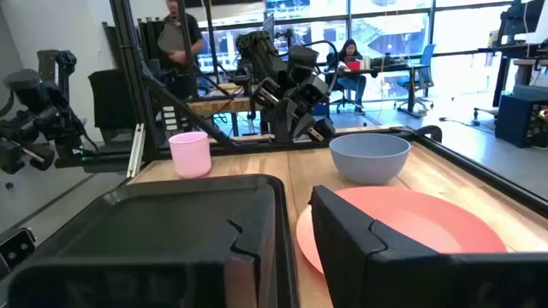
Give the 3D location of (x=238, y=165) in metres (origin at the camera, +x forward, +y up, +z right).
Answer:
(0.694, -0.028, -0.087)

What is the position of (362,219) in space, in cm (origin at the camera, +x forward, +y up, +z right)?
(7.5, -1.8, 2.4)

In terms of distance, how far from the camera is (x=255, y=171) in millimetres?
651

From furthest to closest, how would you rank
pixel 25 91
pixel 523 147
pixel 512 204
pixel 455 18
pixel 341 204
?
pixel 455 18 → pixel 523 147 → pixel 25 91 → pixel 512 204 → pixel 341 204

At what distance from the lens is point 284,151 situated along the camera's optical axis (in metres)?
0.77

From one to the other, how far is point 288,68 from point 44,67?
63.6cm

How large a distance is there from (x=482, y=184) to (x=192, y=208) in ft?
1.75

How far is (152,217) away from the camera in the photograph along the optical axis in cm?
47.8

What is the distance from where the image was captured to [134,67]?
0.69 m

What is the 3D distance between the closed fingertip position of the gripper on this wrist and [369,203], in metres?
0.40

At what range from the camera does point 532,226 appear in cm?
39.2

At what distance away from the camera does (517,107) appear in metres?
2.95

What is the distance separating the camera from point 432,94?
4.62 meters

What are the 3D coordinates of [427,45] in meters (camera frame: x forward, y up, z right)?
(4.282, 1.686, 2.391)

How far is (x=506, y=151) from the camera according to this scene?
2.82 metres

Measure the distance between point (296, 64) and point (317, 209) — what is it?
0.52 m

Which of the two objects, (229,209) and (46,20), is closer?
(229,209)

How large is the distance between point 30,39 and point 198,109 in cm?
283.9

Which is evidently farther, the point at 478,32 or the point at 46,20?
the point at 478,32

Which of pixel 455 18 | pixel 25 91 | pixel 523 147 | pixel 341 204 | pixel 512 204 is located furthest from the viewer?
pixel 455 18

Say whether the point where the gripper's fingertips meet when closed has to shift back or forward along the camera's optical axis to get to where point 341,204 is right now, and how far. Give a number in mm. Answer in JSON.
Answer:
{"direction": "back", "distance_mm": 24}

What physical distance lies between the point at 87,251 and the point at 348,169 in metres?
0.44

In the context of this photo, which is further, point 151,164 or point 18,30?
point 18,30

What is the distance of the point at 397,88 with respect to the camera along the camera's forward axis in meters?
4.55

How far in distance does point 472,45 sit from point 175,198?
528.3cm

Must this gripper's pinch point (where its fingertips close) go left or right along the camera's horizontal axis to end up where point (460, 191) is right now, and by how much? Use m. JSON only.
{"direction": "right", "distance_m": 0.322}

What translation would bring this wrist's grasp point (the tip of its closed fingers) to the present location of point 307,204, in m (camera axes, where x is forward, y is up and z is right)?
(0.381, -0.070, 0.050)
